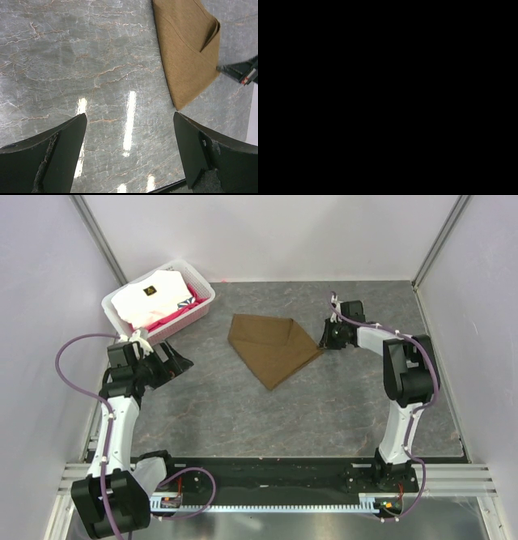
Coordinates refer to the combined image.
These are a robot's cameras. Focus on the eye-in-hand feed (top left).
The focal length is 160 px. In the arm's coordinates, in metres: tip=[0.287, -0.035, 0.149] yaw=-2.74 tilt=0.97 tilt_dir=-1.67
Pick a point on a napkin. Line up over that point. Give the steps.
Napkin: at (187, 52)
Going straight down, the gripper lands at: (81, 103)
Gap right in the image ≈ 0.279 m
Gap up in the image ≈ 0.115 m
Image right, in the arm's axes = (cos(yaw), sin(yaw)) = (cos(-2.74), sin(-2.74)) = (-0.920, -0.391)
Image up, in the arm's axes = (-sin(yaw), cos(yaw)) = (0.391, -0.920)
Move = gap right × image right + gap up × image up = 0.279 × (-0.920, -0.391) + 0.115 × (0.391, -0.920) = (-0.212, -0.215) m
Target = tip + move = (0.287, -0.035) + (-0.212, -0.215) = (0.075, -0.250) m
Length of the move = √((-0.212)² + (-0.215)²) = 0.302 m
Lined up before the move (within 0.02 m)? 0.302 ≥ 0.02, so no
